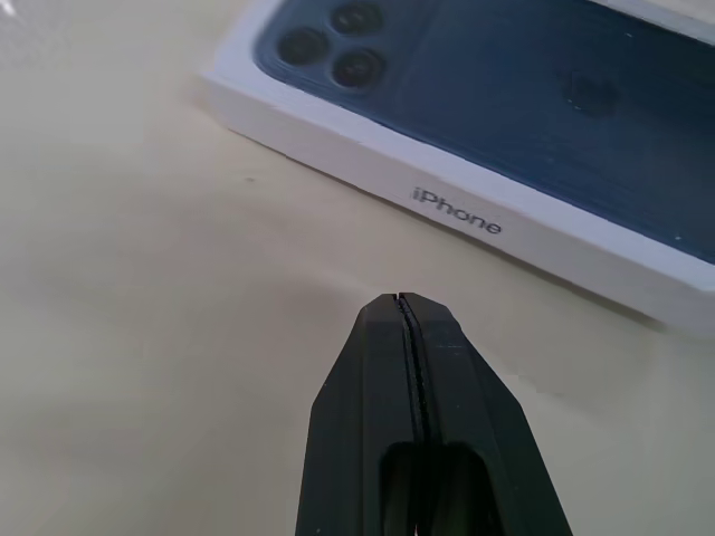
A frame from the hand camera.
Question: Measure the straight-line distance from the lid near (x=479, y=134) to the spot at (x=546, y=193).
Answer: 0.8 inches

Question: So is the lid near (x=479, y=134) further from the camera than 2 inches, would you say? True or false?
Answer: true

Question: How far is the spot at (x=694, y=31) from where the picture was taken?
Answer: 4.6 inches

